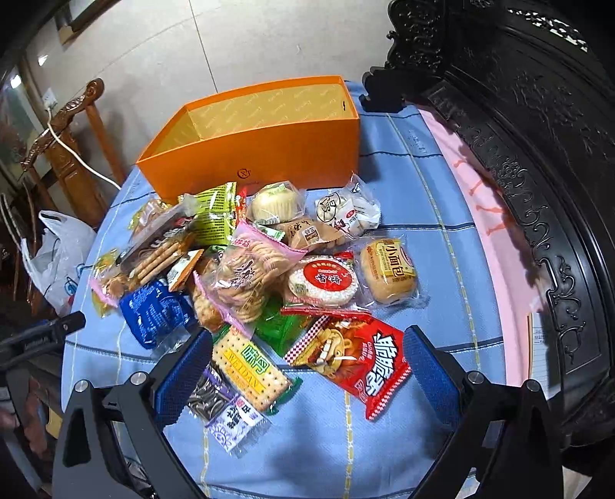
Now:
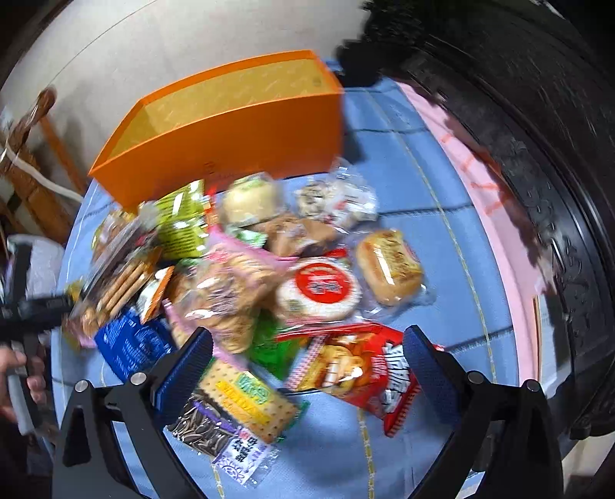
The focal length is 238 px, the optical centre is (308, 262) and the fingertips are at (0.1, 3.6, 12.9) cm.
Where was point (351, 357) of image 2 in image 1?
[342, 339]
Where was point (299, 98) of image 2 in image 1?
[326, 121]
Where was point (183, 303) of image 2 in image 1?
[208, 276]
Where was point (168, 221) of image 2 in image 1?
[204, 212]
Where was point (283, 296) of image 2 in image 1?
[291, 280]
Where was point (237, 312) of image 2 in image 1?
[252, 286]
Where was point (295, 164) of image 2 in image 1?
[316, 177]
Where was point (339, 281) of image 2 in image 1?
[341, 276]
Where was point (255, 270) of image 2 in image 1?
[271, 255]
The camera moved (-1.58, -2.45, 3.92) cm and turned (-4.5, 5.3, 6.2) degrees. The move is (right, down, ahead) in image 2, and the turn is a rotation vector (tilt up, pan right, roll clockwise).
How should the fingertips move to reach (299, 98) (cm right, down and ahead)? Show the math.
Same point in image 1: (326, 121)
Lens distortion: too large to triangulate
Depth by eye ≈ 19.4 cm
Right of the camera ≈ -0.9 cm
Down from the camera ≈ -16.2 cm
From the fingertips = (right, down, depth) - fingertips = (-0.9, -16.2, 19.4) - (0.1, 3.6, 12.9) = (-1.0, -19.8, 6.5) cm
Would closing now pinch that exact spot? no
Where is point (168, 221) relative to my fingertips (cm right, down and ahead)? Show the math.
Same point in image 1: (204, 212)
Lens distortion: too large to triangulate
Depth by eye ≈ 21.8 cm
Right of the camera ≈ -14.8 cm
Down from the camera ≈ -4.3 cm
From the fingertips = (right, down, depth) - fingertips = (-14.8, -4.3, 21.8) - (0.1, 3.6, 12.9) = (-14.9, -7.9, 8.9) cm
Would closing now pinch that exact spot? no
